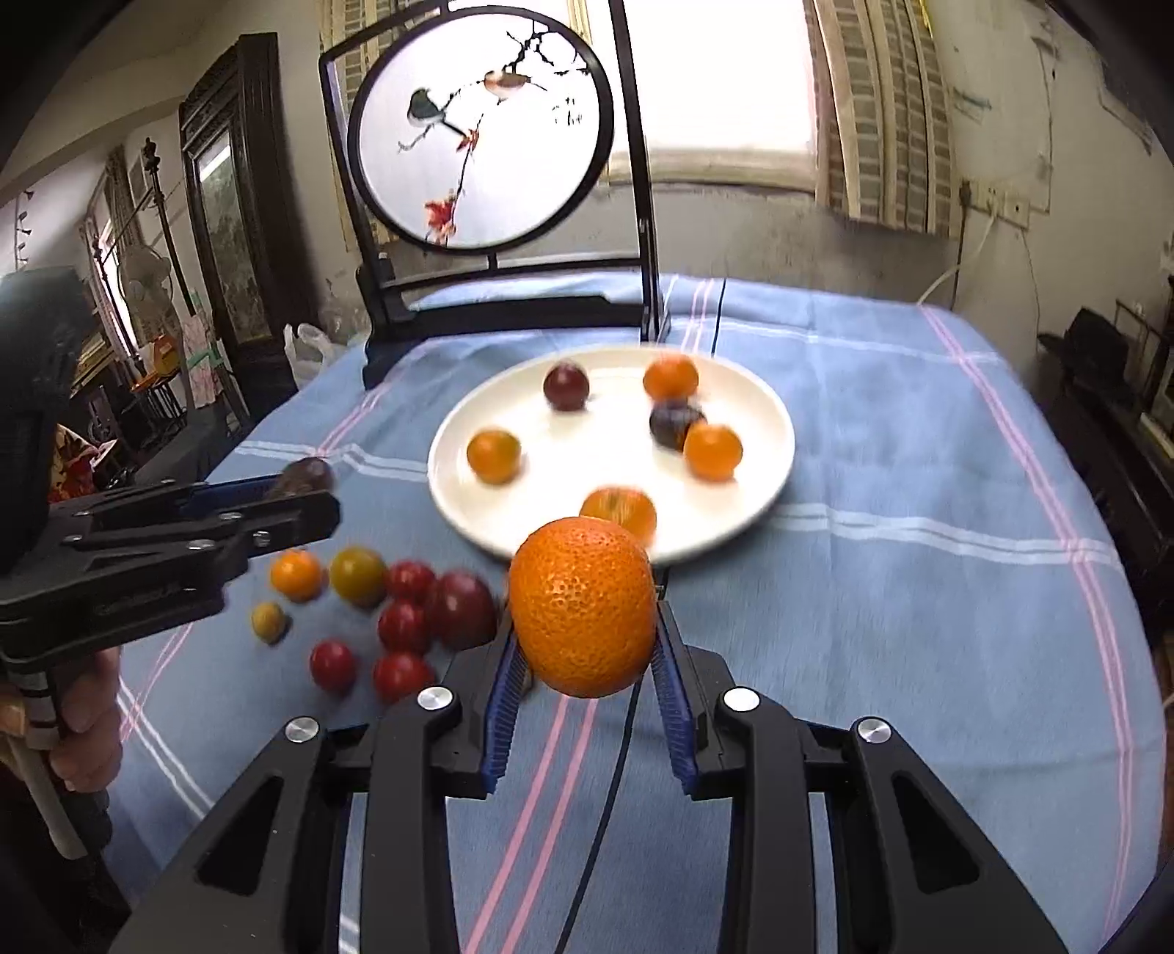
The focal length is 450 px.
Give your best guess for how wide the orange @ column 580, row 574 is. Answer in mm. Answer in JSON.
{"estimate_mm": 32}
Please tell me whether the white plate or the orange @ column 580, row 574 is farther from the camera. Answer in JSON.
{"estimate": "white plate"}
